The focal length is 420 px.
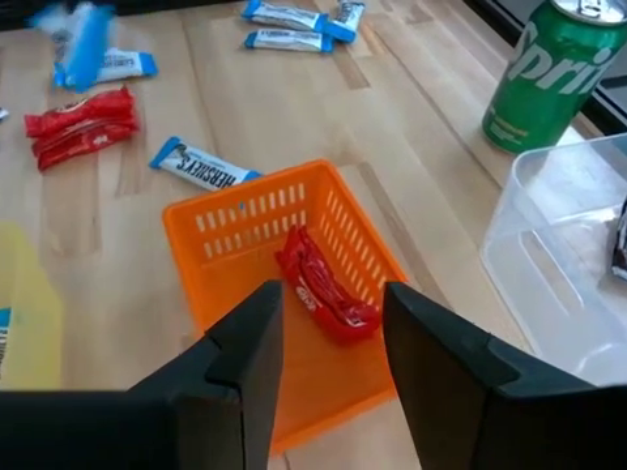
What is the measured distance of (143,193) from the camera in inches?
13.07

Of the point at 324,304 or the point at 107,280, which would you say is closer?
the point at 324,304

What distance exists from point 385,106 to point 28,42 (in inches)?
15.29

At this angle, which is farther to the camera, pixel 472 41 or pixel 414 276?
pixel 472 41

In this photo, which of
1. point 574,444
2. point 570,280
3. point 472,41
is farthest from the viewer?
point 472,41

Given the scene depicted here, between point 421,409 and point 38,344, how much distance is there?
8.79 inches

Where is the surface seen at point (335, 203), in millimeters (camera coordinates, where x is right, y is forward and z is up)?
(14, 280, 21)

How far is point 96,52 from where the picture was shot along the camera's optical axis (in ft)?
1.36

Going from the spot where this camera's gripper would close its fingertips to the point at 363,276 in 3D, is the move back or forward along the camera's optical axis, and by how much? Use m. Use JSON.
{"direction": "forward", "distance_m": 0.157}

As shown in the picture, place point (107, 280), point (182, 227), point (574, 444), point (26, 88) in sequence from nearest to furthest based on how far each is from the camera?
1. point (574, 444)
2. point (182, 227)
3. point (107, 280)
4. point (26, 88)

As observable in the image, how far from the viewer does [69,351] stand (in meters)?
0.26

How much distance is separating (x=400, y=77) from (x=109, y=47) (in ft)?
1.01

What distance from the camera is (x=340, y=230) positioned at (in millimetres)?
280

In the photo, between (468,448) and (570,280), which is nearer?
(468,448)

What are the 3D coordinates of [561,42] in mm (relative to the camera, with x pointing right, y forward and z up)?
(168, 290, 131)

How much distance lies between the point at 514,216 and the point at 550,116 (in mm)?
121

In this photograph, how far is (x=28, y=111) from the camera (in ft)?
1.25

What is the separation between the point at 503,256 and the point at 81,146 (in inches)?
13.59

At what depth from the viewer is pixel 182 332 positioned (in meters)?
0.27

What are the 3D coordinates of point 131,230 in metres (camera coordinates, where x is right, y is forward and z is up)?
(-0.135, 0.312, 0.003)

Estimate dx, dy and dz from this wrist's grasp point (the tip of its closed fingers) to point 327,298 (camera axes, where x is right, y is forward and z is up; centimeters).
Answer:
(0.0, 14.9, -2.0)

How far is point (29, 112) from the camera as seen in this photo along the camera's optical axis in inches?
14.96

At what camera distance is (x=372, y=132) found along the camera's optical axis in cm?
38.5

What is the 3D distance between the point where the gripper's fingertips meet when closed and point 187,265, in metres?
0.15

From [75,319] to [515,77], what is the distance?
1.184 feet

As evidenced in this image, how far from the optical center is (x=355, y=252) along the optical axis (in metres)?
0.27

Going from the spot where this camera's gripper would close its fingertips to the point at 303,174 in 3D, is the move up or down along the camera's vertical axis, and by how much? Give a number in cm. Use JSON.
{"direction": "up", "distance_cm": 5.8}
